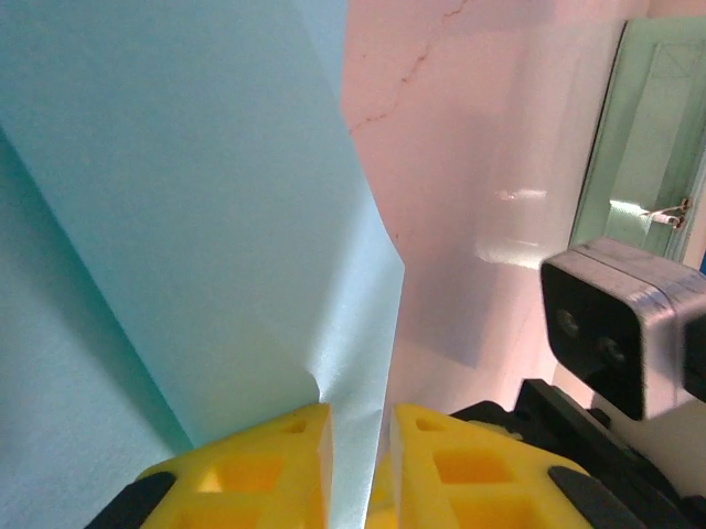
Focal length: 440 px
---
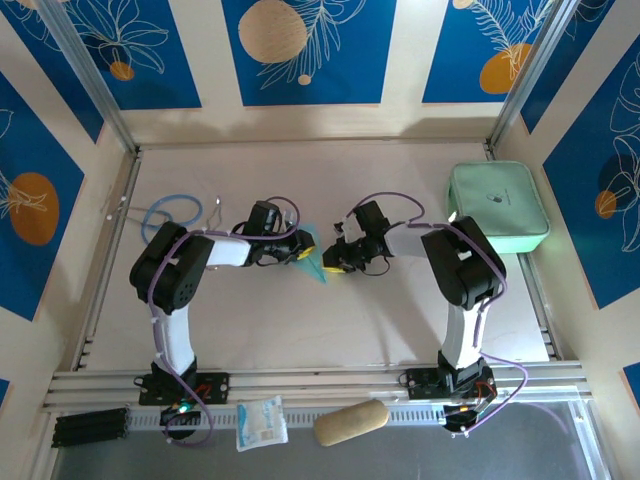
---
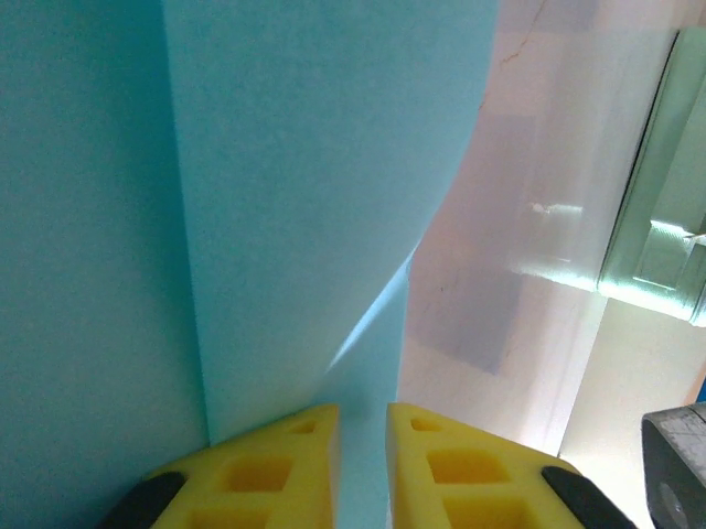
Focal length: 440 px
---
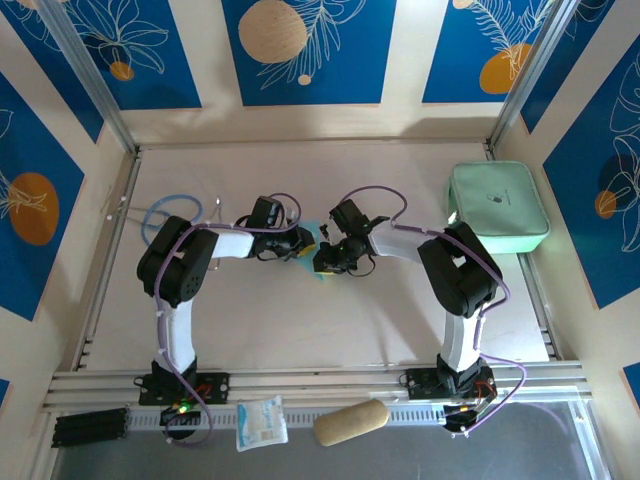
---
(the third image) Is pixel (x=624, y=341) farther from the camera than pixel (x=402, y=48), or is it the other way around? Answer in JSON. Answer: {"answer": "pixel (x=624, y=341)"}
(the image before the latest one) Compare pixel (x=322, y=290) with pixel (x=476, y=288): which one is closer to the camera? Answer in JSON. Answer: {"answer": "pixel (x=322, y=290)"}
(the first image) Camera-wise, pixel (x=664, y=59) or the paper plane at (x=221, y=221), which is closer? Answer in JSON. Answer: {"answer": "paper plane at (x=221, y=221)"}
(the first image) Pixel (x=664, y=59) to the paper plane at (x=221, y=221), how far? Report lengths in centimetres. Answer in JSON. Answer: {"answer_cm": 45.1}
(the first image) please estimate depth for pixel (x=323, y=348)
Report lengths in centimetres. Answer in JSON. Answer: {"answer_cm": 9.7}
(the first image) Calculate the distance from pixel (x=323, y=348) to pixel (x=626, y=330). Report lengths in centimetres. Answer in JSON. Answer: {"answer_cm": 8.3}
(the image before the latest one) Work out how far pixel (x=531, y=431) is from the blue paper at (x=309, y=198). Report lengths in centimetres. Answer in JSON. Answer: {"answer_cm": 35.8}
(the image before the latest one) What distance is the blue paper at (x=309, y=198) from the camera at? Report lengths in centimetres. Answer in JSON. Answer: {"answer_cm": 7.2}
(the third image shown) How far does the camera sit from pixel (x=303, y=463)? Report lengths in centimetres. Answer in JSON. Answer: {"answer_cm": 6.6}
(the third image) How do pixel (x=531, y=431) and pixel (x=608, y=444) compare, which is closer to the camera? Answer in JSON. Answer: {"answer": "pixel (x=531, y=431)"}
